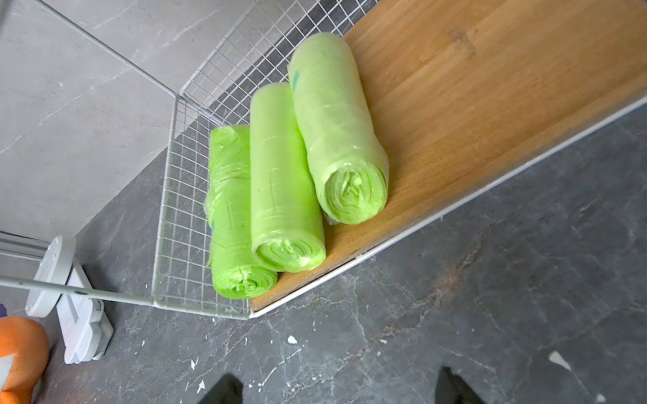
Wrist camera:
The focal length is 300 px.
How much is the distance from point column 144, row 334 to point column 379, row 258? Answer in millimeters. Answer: Approximately 312 mm.
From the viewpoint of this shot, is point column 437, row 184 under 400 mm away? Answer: yep
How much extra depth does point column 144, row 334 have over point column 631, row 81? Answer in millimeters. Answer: 230 mm more distance.
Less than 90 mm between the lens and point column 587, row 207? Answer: nope
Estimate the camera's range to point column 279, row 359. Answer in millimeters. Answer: Roughly 220 mm from the viewpoint.
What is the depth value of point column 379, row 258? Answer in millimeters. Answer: 195 mm or so.
